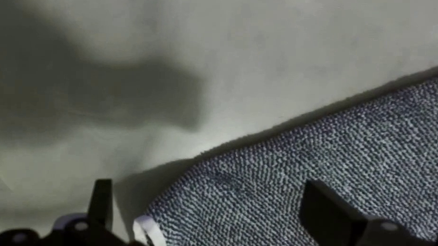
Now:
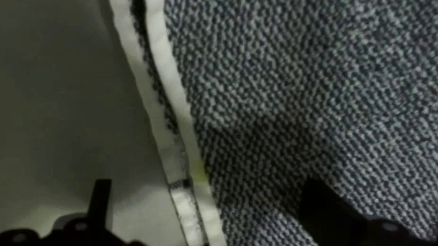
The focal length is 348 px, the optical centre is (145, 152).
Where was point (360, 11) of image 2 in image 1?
out of view
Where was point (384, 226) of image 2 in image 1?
on the gripper
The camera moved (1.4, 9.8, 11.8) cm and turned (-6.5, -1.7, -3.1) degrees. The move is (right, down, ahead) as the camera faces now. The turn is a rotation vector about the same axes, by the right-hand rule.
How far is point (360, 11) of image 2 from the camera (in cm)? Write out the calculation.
In image 1: out of view, so can't triangulate
Depth by eye ≈ 13.1 cm
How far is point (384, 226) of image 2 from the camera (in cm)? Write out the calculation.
In image 1: it moves with the camera, so can't triangulate
Depth by eye ≈ 11.6 cm
